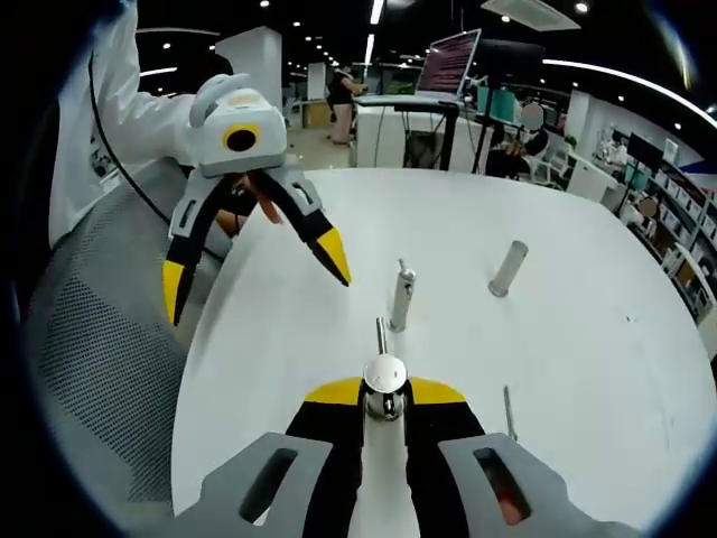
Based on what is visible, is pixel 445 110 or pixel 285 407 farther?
pixel 445 110

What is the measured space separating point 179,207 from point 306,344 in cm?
16.2

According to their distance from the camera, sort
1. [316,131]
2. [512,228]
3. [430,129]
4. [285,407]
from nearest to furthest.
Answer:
[285,407], [512,228], [430,129], [316,131]

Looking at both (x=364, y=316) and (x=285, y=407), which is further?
(x=364, y=316)

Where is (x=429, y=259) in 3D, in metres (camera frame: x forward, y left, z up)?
(0.281, -0.068, 0.018)

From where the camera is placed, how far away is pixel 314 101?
155.63 inches

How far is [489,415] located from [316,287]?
7.93 inches

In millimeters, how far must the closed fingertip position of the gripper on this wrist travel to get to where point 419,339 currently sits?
84

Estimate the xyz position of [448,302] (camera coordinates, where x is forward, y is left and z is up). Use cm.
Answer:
(23.3, -7.7, -2.8)

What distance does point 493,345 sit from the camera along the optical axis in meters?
0.196

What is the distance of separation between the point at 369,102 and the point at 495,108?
4.778 ft

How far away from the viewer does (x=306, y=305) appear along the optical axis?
0.735 feet

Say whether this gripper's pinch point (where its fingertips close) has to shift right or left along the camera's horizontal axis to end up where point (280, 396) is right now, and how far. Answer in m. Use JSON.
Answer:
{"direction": "left", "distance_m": 0.076}

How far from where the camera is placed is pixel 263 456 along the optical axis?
0.147 feet

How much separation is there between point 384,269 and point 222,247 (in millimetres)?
221

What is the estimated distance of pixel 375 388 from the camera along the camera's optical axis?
10.6 centimetres

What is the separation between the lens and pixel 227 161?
0.146 metres

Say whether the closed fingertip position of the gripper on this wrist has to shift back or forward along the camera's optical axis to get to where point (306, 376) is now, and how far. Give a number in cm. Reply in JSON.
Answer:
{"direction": "forward", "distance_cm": 4.6}

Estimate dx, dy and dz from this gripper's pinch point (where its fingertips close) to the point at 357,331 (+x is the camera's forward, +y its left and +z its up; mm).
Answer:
(80, 18, 12)

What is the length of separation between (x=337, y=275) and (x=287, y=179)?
0.315ft

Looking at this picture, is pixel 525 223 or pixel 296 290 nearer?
pixel 296 290

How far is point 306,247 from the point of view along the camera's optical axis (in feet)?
0.948

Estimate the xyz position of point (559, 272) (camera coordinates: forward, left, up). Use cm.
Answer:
(27.5, -27.6, 0.2)

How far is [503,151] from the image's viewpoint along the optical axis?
5.904 feet

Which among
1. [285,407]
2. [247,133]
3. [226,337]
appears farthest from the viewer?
[226,337]

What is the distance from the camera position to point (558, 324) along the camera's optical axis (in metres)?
0.210
